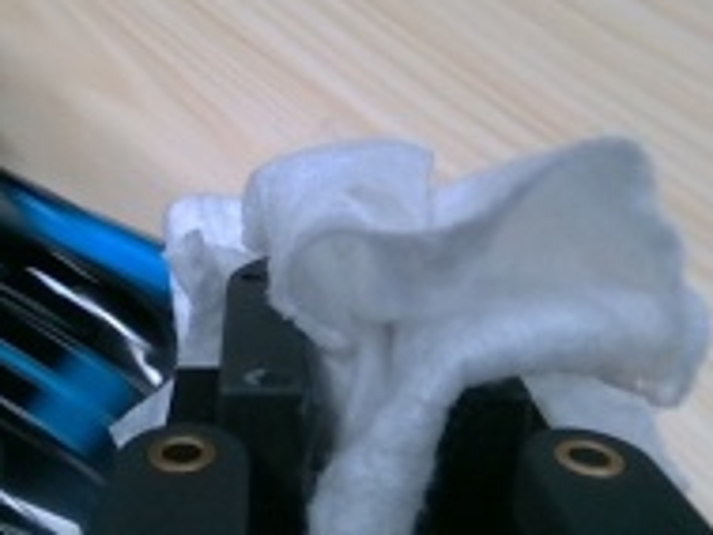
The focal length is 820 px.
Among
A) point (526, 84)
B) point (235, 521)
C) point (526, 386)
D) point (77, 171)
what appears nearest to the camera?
point (235, 521)

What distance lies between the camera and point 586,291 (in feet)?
0.281

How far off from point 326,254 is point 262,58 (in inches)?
4.55

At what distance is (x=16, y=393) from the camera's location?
0.112 m

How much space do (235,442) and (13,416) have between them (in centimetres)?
5.6

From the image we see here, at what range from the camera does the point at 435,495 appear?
0.079 meters

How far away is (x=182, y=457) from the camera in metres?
0.069

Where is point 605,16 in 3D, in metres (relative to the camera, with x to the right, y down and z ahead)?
(0.058, -0.059, 0.201)

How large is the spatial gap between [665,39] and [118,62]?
4.95 inches

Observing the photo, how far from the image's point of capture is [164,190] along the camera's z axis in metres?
0.163

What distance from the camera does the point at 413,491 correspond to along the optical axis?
0.078 metres

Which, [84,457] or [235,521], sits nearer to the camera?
[235,521]

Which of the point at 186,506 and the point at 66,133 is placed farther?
the point at 66,133

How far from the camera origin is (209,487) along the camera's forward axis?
0.063 m

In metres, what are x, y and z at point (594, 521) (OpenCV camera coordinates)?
(0.017, 0.019, 0.064)

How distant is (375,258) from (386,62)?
0.116 metres

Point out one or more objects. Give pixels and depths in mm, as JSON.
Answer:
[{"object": "crumpled white wipe", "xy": [477, 265], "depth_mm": 84}]

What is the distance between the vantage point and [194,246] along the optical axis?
9.6cm
